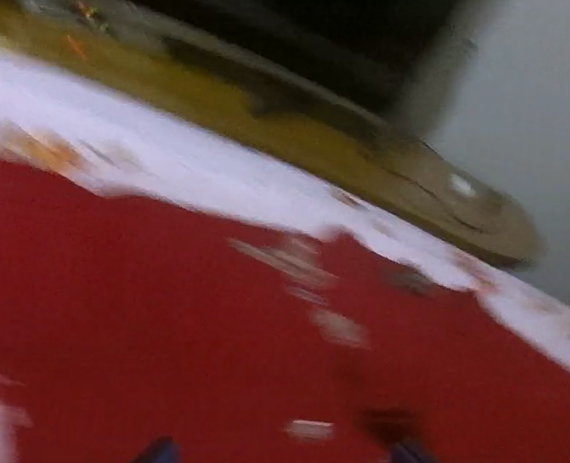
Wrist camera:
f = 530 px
depth of the point at (23, 115)	0.321 m
the point at (131, 216) observed depth	0.284 m
the point at (555, 359) z distance from camera	0.401 m
the point at (378, 62)/the point at (141, 273) farther from lens	the point at (378, 62)
proximity winner the point at (544, 52) vs the point at (145, 254)	the point at (145, 254)
true distance the point at (378, 62) to the point at (23, 115)	0.652 m
